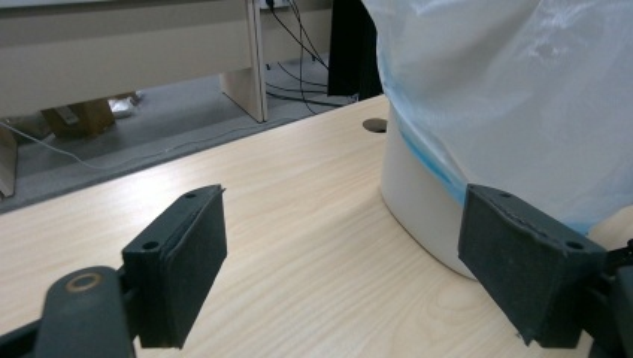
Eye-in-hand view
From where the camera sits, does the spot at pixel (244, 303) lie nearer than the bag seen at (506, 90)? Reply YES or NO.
NO.
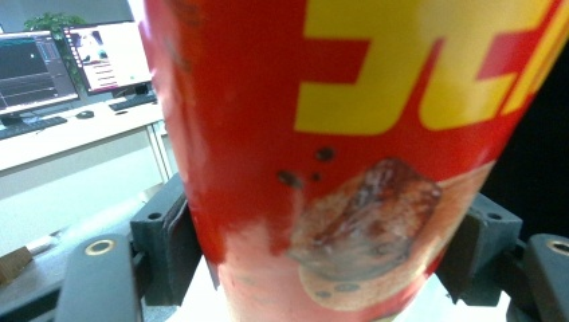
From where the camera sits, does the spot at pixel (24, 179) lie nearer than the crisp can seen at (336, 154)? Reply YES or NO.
NO.
